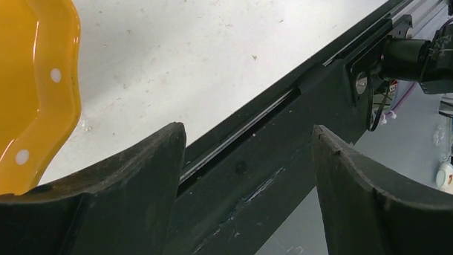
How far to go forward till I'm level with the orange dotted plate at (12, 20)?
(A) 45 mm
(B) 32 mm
B
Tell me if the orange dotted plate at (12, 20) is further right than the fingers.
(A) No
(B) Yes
A
